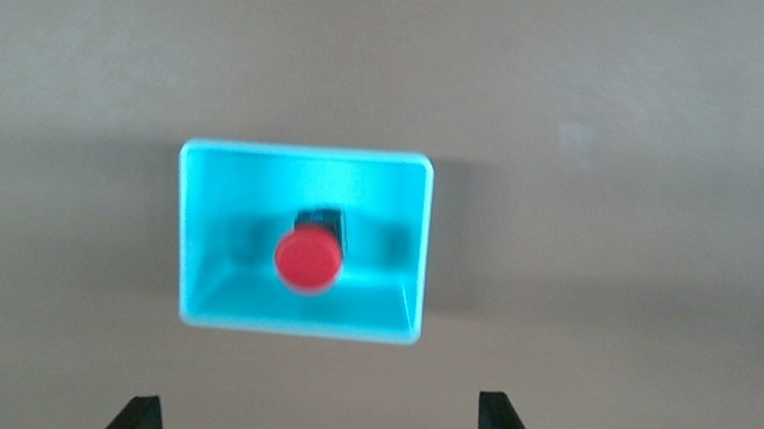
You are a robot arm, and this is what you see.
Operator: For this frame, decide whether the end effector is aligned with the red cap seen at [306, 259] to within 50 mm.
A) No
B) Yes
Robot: B)
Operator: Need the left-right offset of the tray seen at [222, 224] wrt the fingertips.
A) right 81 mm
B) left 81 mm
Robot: B)
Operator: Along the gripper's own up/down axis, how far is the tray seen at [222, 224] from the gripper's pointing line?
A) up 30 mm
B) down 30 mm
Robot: A)
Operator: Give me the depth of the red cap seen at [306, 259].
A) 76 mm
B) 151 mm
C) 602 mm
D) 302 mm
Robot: D)
